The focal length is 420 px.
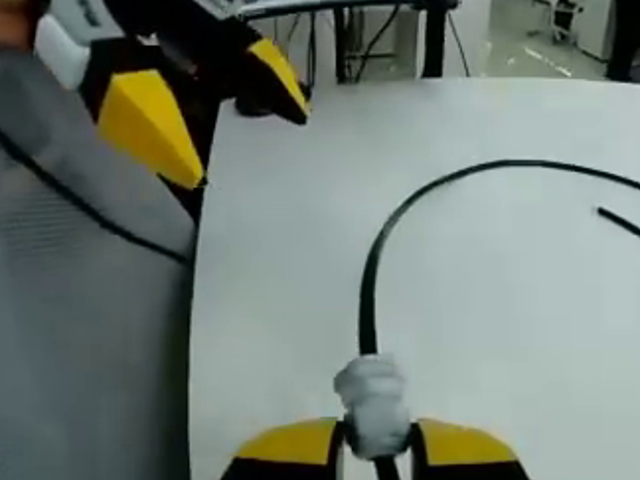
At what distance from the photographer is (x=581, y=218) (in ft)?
1.071

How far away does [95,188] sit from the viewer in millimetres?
262

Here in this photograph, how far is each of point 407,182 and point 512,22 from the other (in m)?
4.812

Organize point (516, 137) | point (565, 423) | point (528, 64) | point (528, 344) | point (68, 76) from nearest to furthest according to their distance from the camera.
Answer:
point (68, 76), point (565, 423), point (528, 344), point (516, 137), point (528, 64)

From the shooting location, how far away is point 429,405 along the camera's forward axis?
0.218 metres

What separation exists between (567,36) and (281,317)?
4.674 metres

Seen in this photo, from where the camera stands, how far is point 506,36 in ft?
11.967

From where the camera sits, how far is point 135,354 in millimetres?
249

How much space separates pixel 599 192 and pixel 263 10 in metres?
0.436

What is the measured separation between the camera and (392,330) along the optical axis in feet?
0.852

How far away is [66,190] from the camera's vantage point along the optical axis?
0.771 ft

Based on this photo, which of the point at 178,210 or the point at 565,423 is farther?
the point at 178,210

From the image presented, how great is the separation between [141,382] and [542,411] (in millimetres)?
248

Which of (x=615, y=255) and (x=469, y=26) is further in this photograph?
(x=469, y=26)

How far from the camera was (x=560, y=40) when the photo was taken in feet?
11.636

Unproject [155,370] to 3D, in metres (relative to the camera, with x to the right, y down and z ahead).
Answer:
(-0.114, 0.087, 0.258)

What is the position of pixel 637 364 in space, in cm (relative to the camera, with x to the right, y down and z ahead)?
(20.8, 8.6, 21.0)

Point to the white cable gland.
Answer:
[372,398]
